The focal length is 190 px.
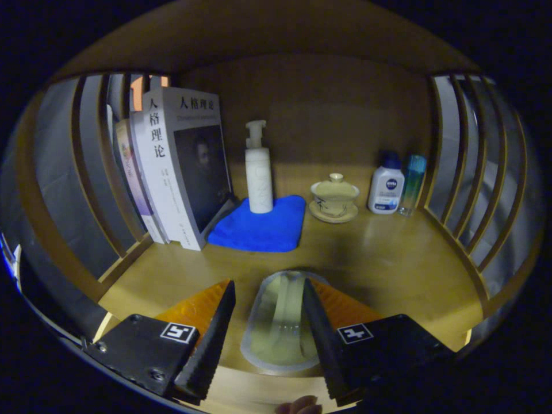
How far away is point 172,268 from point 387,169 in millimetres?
378

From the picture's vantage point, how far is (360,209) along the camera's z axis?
32.8 centimetres

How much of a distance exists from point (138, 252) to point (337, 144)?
39.5cm

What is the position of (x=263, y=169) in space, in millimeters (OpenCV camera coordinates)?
(-21, -70, 301)

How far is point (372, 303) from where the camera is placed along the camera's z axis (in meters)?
0.146

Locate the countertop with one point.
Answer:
[389,253]

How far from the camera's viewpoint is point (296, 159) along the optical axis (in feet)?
1.064

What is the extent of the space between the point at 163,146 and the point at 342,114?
283mm

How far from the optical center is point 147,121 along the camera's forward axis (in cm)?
16.4

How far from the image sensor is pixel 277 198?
35.6 centimetres

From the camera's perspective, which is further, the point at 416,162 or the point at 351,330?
the point at 416,162

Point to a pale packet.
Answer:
(276, 328)

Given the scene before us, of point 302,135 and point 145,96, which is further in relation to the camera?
point 302,135

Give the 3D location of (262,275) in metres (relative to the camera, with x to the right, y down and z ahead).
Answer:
(-0.015, 0.090, 0.200)

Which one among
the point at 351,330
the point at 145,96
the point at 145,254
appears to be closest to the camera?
the point at 351,330

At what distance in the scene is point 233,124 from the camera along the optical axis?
1.004 feet

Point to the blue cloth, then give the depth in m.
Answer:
(260, 227), 0.259 m

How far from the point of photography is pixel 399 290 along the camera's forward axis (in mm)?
151

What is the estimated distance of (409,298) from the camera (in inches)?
5.36

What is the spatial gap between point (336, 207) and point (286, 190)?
4.50 inches
